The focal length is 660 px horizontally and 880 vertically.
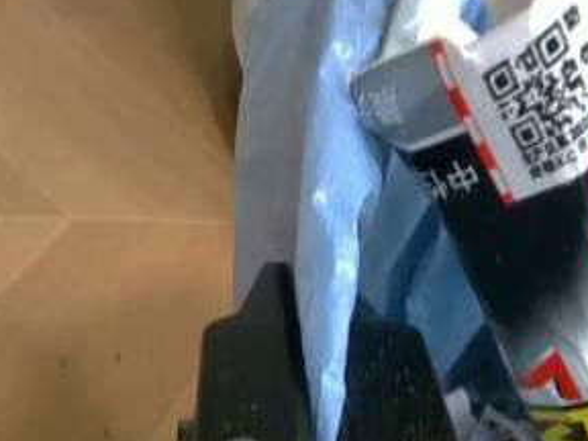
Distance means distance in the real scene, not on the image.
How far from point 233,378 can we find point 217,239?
0.457 m

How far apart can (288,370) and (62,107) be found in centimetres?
52.4

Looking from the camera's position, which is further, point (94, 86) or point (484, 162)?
point (94, 86)

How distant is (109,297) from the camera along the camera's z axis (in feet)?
1.589

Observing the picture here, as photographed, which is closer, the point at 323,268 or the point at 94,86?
the point at 323,268

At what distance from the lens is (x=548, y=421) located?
0.403 ft

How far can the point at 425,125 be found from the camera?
0.102 metres

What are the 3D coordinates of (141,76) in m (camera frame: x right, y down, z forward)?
(-0.144, -0.101, 0.627)

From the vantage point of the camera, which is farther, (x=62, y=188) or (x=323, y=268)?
(x=62, y=188)

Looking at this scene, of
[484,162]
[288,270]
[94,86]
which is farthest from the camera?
[94,86]

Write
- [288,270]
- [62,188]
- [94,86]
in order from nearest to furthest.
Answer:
[288,270] → [62,188] → [94,86]

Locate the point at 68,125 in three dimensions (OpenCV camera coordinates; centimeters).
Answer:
(-19.4, -6.1, 56.4)

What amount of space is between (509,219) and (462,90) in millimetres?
18

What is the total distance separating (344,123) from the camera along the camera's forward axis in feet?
0.351

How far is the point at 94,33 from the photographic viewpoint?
0.639 metres

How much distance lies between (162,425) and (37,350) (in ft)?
0.312

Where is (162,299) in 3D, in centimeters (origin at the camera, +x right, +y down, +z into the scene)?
(-10.1, 4.6, 49.9)

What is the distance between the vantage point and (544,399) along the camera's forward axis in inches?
4.73

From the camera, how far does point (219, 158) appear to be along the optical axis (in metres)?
0.603

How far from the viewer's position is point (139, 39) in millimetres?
656

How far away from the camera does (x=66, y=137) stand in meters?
0.555

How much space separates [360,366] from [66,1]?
622 millimetres

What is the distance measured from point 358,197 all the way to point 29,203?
0.455m
